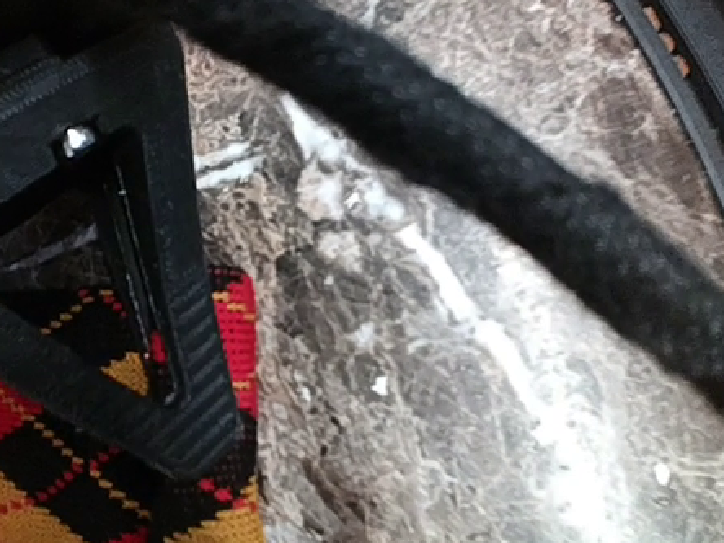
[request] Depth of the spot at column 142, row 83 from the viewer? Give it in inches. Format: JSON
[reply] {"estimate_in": 3}
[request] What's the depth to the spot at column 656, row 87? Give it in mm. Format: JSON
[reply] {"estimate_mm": 134}
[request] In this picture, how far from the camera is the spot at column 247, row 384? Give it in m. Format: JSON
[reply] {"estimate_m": 0.11}
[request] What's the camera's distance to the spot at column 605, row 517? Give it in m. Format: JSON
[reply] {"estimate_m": 0.11}
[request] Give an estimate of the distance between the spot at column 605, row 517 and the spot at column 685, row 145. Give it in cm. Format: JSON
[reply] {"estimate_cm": 10}
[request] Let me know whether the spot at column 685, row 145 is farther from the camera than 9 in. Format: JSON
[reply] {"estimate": false}
